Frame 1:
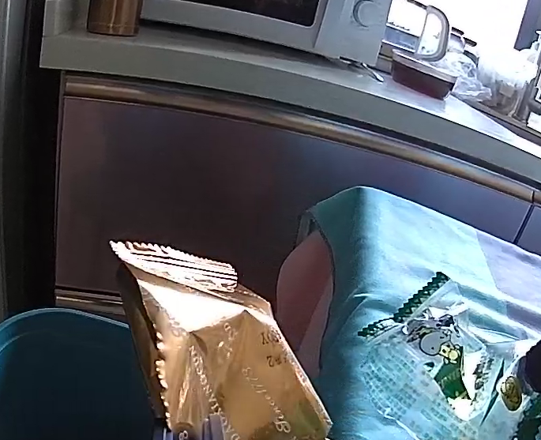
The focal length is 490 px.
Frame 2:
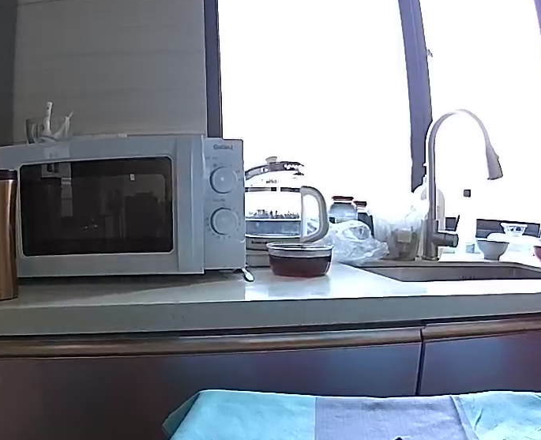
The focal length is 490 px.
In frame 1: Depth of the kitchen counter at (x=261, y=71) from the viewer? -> Around 57.9 cm
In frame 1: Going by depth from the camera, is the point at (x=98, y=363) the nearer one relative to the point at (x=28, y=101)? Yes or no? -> Yes
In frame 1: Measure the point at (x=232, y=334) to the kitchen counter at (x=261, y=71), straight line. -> Around 47.8 cm
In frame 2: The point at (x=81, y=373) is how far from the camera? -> Around 62.6 cm
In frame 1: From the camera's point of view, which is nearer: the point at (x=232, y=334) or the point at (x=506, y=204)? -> The point at (x=232, y=334)
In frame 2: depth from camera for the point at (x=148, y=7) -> Around 120.6 cm
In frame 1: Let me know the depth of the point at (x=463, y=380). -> Around 27.4 cm
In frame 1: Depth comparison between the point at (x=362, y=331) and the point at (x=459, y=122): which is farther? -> The point at (x=459, y=122)
